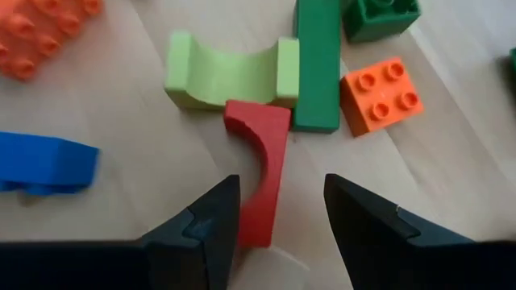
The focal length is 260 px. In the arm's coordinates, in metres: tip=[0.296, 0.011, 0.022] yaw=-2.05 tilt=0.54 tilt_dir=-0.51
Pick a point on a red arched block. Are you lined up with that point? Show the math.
Red arched block: at (262, 181)
Where the gripper would land: (283, 190)
Error right in the picture ~ -0.009 m
Error up in the picture ~ 0.004 m
Picture right, in the arm's axes = (cos(yaw), sin(yaw)) = (cos(-2.05), sin(-2.05)) = (-0.461, -0.887)
Picture up, in the arm's axes = (-sin(yaw), cos(yaw)) = (0.887, -0.461)
Move = error right * picture right + error up * picture up = -0.009 * (-0.461, -0.887) + 0.004 * (0.887, -0.461) = (0.008, 0.006) m
Goal = tip + move = (0.296, 0.011) + (0.008, 0.006) = (0.304, 0.017) m
Distance to move = sqrt(0.008**2 + 0.006**2) = 0.010 m
Lined up (within 0.02 m)? 0.010 < 0.02, so yes
